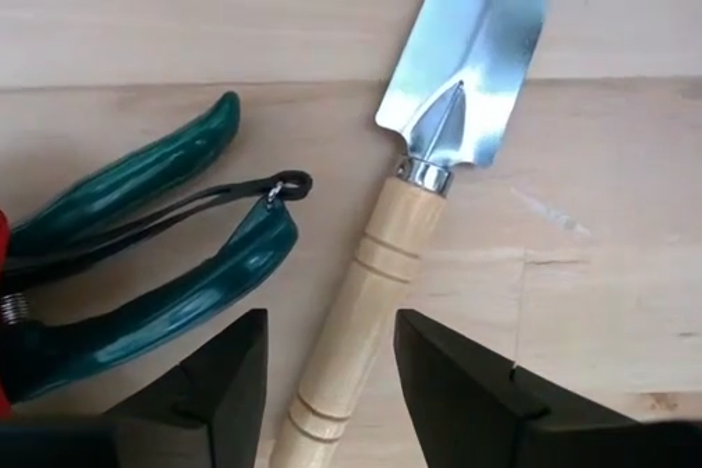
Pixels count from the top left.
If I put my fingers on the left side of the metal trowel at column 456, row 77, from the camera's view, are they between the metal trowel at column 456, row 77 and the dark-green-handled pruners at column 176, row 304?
Yes
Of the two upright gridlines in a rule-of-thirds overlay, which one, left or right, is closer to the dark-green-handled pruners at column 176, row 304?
Left
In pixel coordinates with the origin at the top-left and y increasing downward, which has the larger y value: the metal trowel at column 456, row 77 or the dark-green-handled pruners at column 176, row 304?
The dark-green-handled pruners
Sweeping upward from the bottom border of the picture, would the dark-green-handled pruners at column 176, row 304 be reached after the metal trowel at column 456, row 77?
No
